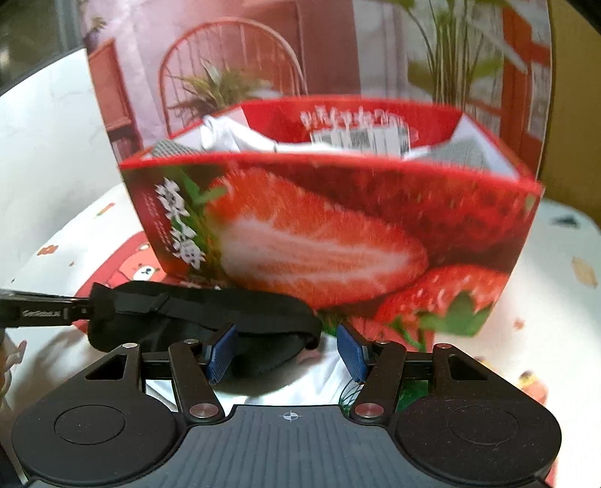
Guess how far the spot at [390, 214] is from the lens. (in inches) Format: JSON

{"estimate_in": 5.8}

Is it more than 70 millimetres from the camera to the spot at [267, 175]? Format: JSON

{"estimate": true}

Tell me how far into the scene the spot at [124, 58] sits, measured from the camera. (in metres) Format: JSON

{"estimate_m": 0.556}

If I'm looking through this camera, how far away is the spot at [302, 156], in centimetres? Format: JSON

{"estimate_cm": 14.4}

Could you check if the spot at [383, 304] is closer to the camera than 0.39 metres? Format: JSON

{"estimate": true}

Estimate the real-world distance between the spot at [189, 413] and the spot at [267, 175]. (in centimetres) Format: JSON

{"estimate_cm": 13.6}

